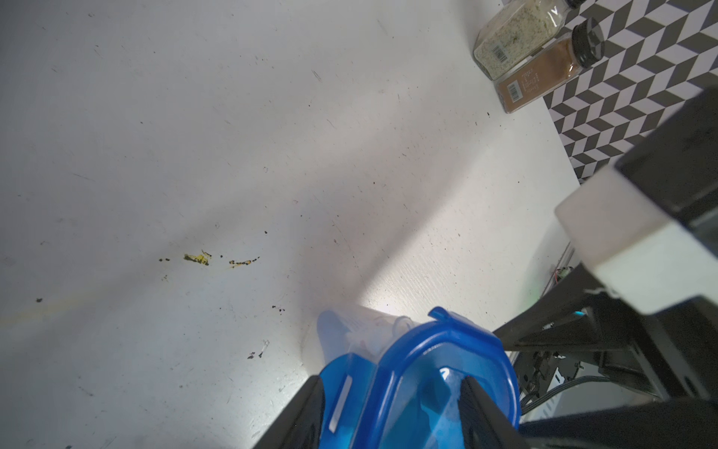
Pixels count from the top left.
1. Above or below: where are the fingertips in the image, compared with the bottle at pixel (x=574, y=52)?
below
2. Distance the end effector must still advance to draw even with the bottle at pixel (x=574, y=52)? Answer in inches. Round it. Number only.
11
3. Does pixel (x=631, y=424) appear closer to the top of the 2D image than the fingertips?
no
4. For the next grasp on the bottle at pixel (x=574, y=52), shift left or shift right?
right
